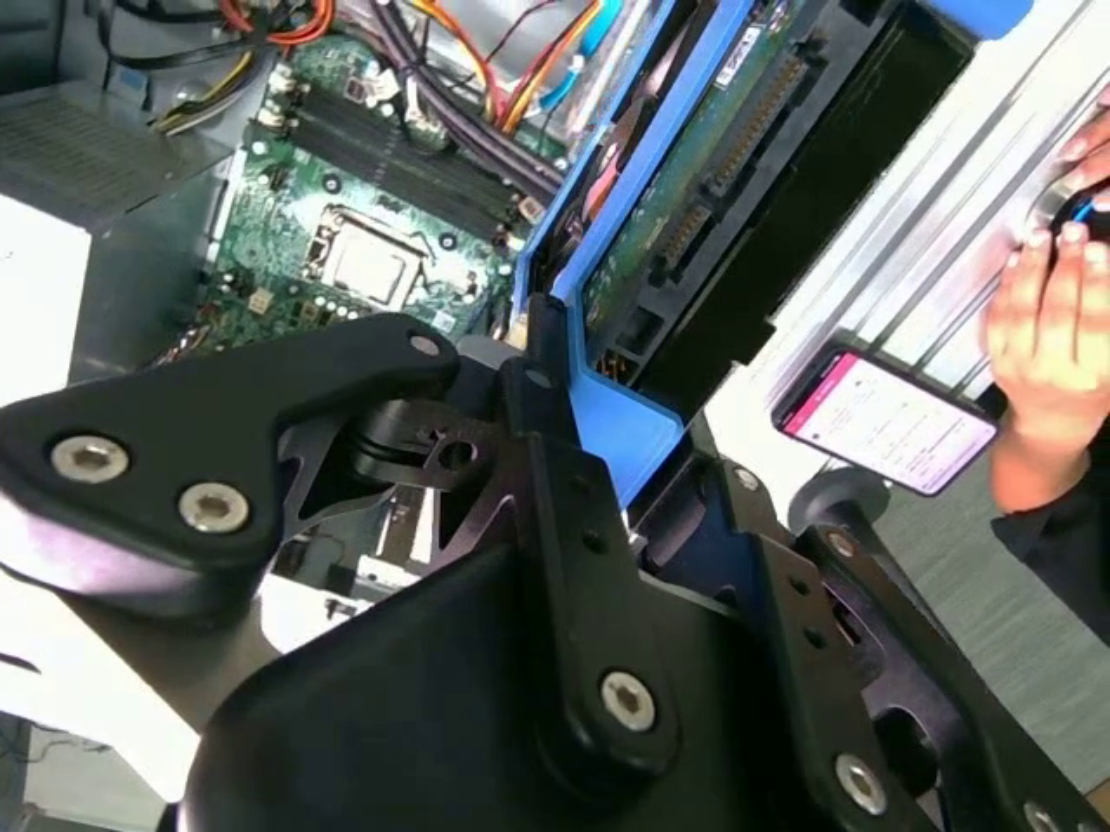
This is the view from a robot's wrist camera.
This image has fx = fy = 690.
Were the photo reflected across its horizontal midline, where would the phone end up, right or left?
=> Right.
Would the horizontal pixel coordinate of the centre be larger than that of the phone?
=> No.
